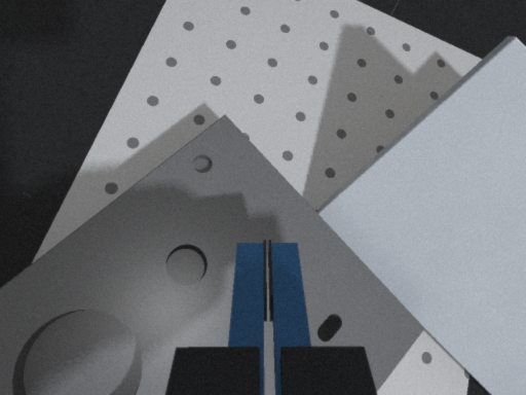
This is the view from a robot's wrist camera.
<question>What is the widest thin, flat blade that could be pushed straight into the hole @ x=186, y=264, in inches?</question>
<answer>roughly 0.7 in</answer>
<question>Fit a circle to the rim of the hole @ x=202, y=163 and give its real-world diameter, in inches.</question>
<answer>roughly 0.3 in</answer>
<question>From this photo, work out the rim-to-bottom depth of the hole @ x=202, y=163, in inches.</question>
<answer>roughly 0.2 in</answer>
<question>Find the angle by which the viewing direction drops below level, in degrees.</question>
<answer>roughly 70°</answer>
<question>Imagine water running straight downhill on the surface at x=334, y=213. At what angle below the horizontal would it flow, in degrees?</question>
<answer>roughly 51°</answer>
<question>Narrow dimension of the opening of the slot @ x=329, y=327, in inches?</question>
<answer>roughly 0.3 in</answer>
